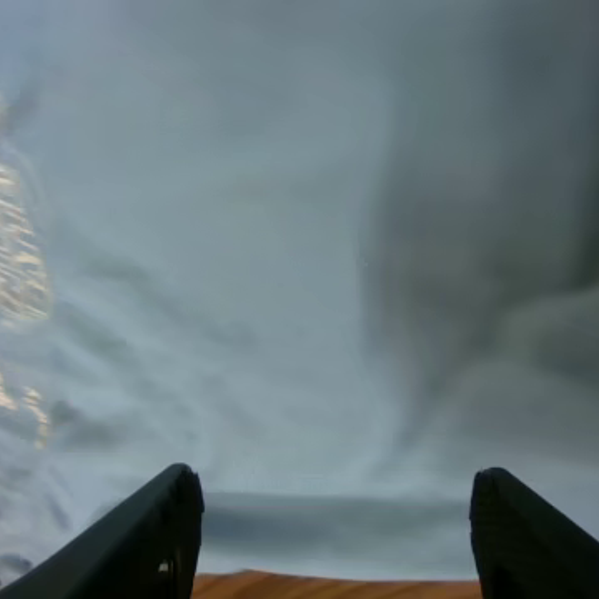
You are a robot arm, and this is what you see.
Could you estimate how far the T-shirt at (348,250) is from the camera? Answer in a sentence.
The camera sees the T-shirt at a depth of 158 mm.

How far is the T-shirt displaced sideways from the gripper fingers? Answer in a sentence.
The left-right offset of the T-shirt with respect to the end effector is 4 mm to the right.

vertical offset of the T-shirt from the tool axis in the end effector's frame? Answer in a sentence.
Measured in the wrist cam image, the T-shirt's vertical distance from the end effector's aim line is 18 mm up.

